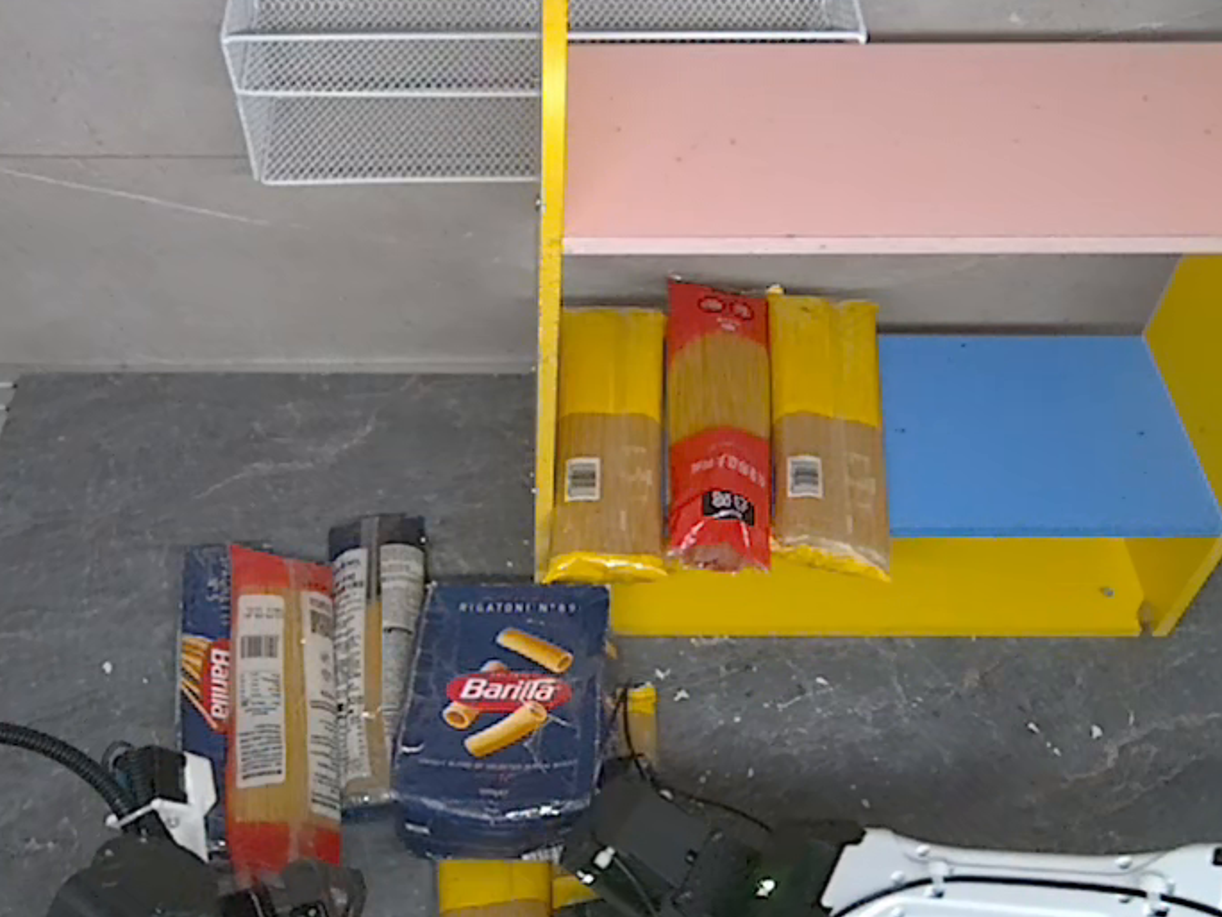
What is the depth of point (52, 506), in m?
1.135
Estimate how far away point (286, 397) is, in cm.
121.2
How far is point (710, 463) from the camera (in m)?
0.916
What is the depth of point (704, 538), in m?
0.889
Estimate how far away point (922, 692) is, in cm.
101.5
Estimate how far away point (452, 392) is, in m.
1.218
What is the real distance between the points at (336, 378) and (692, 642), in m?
0.428
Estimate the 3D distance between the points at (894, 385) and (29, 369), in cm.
79.8
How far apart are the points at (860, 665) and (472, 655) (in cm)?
31.9
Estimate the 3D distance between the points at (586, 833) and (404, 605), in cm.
36.6
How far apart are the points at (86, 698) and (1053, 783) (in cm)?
73.6
